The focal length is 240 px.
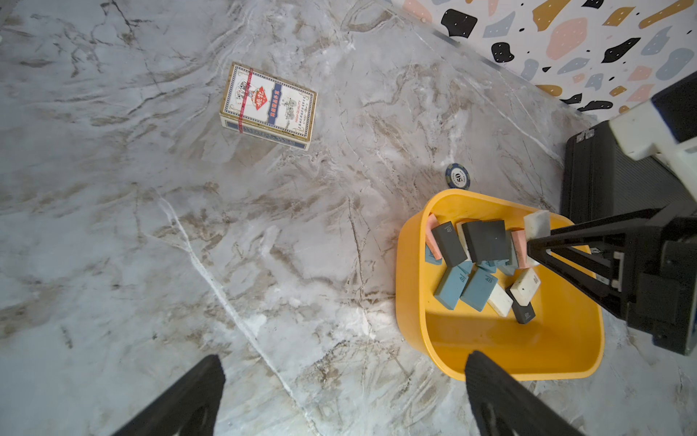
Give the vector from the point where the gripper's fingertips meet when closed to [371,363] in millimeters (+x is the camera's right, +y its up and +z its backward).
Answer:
(27, -80, -154)

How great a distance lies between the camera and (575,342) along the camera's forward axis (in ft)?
0.941

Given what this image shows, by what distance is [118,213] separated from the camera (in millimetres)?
205

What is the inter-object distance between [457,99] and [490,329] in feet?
1.004

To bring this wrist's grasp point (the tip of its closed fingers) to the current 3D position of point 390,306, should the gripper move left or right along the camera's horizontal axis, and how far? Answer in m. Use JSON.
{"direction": "right", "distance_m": 0.049}

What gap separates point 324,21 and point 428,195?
24.9 cm

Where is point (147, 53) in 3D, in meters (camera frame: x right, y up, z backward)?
(-0.191, 0.158, -0.238)

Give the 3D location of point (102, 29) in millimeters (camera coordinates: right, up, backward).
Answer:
(-226, 174, -229)

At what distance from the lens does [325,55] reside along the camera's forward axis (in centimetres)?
30.5

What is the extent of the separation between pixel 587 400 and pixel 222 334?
480 mm

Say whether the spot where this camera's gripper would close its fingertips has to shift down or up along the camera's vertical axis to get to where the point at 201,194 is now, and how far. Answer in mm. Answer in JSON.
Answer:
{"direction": "up", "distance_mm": 78}

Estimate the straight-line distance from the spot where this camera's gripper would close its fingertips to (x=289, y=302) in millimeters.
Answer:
151

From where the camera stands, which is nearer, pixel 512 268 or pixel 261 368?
pixel 261 368

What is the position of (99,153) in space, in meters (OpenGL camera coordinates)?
(-0.210, 0.059, -0.209)

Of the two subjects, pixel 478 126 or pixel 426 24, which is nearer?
pixel 478 126

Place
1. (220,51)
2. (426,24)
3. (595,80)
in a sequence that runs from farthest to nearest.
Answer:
(595,80), (426,24), (220,51)

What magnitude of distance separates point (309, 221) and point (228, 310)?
0.353 ft

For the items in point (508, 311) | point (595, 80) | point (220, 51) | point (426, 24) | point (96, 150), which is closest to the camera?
point (96, 150)

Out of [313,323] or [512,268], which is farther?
[512,268]

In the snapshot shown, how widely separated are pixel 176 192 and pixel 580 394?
1.799 feet

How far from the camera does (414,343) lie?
22.8 cm

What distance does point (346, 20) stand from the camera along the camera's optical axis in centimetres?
32.8

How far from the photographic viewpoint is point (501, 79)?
0.414 meters

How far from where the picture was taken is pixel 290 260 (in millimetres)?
243

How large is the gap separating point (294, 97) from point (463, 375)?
29.3cm

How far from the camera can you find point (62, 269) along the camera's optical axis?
0.614 feet

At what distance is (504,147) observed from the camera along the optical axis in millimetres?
382
